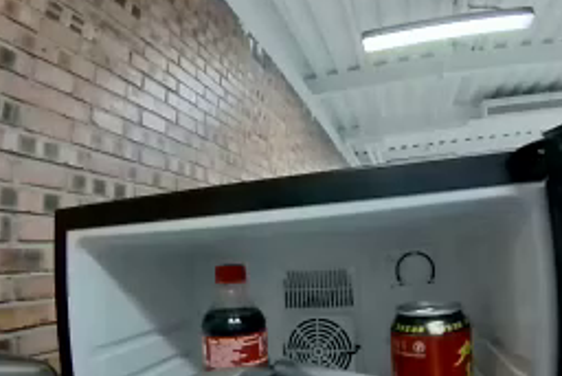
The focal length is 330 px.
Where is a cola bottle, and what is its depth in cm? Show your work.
Location: (231, 319)
Endpoints: (205, 316), (262, 316)
Apparent size = 262 - 205 = 57 px
True size: about 5.2 cm
Depth = focal length * true size / apparent size = 330 * 5.2 / 57 = 30.1 cm
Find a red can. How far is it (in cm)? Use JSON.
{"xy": [433, 350], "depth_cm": 21.9}
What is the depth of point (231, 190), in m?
0.229
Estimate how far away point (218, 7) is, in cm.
140.0
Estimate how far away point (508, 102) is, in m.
2.984
